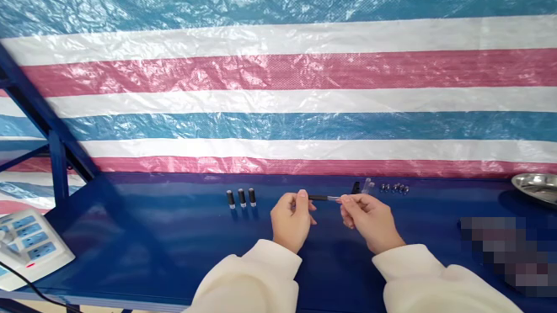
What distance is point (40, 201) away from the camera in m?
0.823

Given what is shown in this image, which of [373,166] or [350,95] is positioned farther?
[373,166]

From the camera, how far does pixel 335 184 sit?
0.634 m

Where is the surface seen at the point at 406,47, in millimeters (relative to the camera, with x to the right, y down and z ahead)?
(209, -231, 498)

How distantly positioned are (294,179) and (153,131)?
353 millimetres

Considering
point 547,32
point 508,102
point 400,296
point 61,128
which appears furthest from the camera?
point 61,128

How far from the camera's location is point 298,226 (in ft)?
1.161

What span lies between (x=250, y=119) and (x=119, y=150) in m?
0.342

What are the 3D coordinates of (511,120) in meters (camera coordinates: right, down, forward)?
(0.442, -0.085, 0.552)

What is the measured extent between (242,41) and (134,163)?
442 mm

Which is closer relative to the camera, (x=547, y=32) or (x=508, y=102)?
(x=547, y=32)

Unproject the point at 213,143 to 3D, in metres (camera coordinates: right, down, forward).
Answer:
(-0.149, -0.036, 0.619)

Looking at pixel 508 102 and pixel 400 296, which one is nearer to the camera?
pixel 400 296

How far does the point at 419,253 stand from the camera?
0.317 m

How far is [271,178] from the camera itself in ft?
2.142

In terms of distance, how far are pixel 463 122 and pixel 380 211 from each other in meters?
0.346

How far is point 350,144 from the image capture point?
587 mm

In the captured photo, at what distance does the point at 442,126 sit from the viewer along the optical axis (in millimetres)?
568

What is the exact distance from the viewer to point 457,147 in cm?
58.4

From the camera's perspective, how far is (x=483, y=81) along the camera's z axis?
51.6cm

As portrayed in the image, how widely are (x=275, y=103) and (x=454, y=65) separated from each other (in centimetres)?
31.1

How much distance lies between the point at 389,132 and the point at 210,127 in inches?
14.86

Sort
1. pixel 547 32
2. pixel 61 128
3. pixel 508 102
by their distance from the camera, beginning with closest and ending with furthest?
pixel 547 32, pixel 508 102, pixel 61 128
